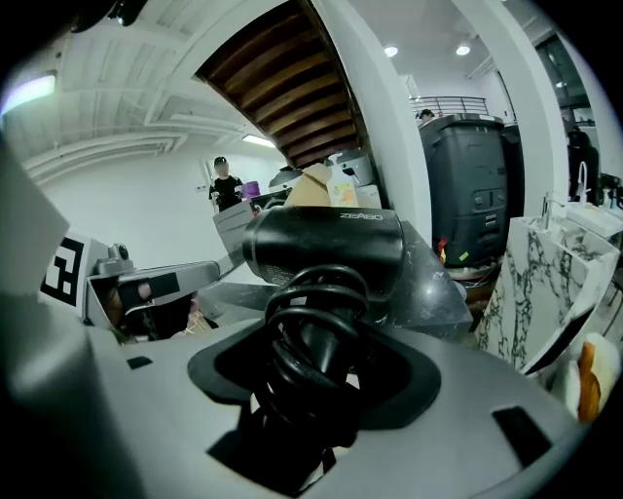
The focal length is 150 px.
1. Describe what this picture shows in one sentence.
A fisheye view from a gripper shows a black hair dryer with its cord wound around the handle, in a white room with wooden stairs, a large dark bin, a marbled sink and a person in the background.
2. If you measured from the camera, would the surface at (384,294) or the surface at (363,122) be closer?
Measured from the camera, the closer of the surface at (384,294) and the surface at (363,122) is the surface at (384,294).
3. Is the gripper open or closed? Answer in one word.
Closed
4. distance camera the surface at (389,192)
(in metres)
The surface at (389,192) lies at roughly 1.449 m from the camera.
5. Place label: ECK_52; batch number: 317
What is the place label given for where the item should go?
The place label is ECK_52.
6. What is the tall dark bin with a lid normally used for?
It is normally used for holding trash or other waste.
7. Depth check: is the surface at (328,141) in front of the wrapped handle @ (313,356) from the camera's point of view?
No.
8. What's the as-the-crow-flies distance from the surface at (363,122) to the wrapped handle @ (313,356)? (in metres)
The 3D distance between the surface at (363,122) and the wrapped handle @ (313,356) comes to 2.801 m.
